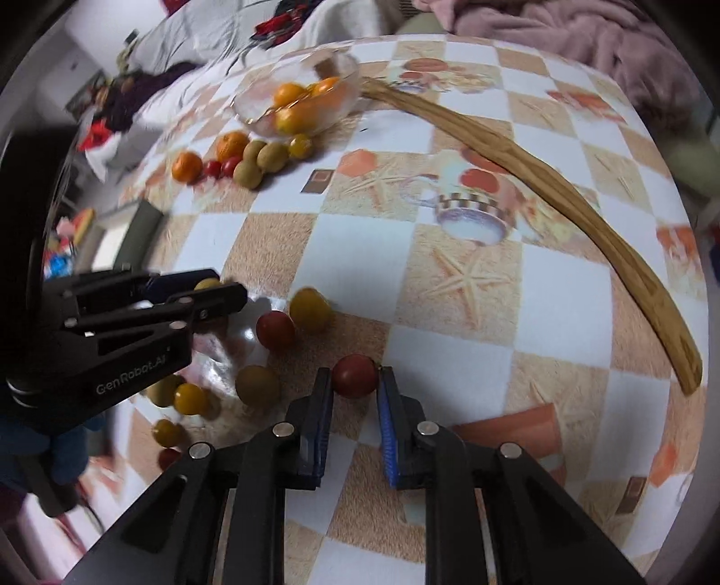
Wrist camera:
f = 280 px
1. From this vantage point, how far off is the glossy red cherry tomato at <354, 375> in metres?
0.11 m.
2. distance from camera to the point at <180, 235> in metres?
0.22 m.
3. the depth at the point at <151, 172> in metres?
0.31 m.
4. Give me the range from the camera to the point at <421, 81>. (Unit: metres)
0.21 m.
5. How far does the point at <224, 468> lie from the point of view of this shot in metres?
0.06 m.
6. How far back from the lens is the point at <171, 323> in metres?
0.10 m.
